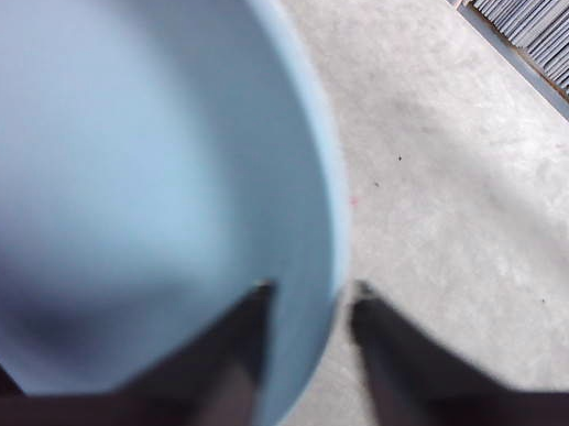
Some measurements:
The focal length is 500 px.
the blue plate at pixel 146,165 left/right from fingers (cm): 6 left
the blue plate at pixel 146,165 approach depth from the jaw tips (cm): 6
